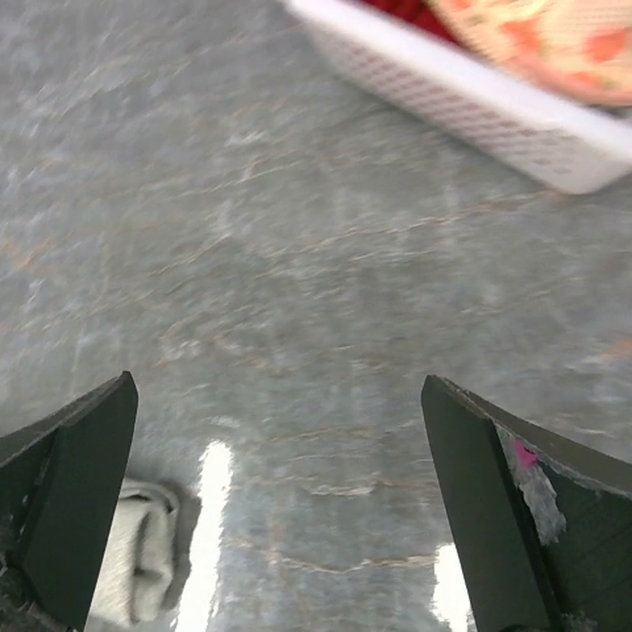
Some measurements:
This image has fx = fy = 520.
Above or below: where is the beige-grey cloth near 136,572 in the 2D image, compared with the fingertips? In the 2D image, the beige-grey cloth near 136,572 is below the fingertips.
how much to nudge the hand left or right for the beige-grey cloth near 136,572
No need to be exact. Looks like 7 cm to the left.
